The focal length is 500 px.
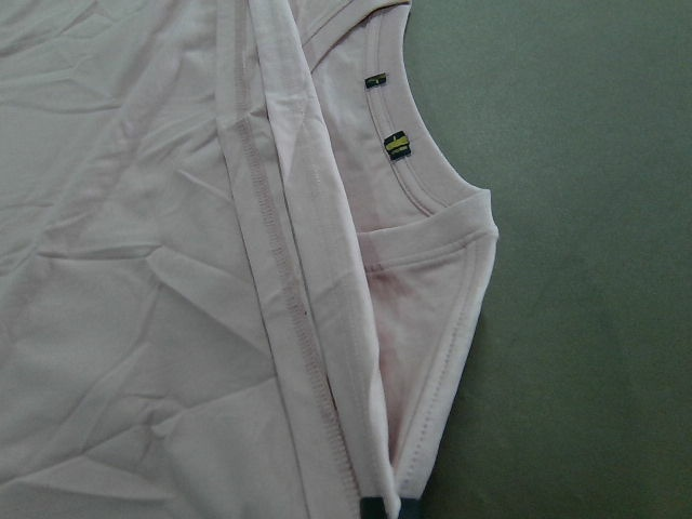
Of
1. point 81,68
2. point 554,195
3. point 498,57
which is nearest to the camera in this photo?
point 554,195

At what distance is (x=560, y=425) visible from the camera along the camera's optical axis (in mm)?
206

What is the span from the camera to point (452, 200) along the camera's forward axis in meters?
0.25

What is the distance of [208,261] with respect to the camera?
262mm

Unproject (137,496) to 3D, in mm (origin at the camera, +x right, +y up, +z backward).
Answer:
(-94, -107, -223)

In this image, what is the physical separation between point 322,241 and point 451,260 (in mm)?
61

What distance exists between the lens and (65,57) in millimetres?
339

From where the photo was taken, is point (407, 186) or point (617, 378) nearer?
point (617, 378)

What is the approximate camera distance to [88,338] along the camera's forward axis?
10.10 inches

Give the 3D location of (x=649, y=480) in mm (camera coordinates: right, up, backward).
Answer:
(117, -87, -193)

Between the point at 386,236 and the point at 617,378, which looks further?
the point at 386,236

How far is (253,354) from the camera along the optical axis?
0.24m

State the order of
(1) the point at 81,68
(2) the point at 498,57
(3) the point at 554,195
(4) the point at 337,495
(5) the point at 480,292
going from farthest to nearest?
(1) the point at 81,68 > (2) the point at 498,57 > (3) the point at 554,195 > (5) the point at 480,292 > (4) the point at 337,495

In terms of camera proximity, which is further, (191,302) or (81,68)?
(81,68)

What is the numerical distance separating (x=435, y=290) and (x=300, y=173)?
90 mm

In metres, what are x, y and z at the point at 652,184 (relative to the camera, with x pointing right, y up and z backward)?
(0.145, 0.035, -0.237)

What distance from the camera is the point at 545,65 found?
27.2 centimetres

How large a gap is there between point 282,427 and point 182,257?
0.345 ft

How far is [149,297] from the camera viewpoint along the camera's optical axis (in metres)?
0.26

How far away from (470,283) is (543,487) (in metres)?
0.09

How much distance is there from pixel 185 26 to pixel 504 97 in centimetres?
21.3

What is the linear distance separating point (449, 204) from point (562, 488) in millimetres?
132

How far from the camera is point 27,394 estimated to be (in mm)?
251
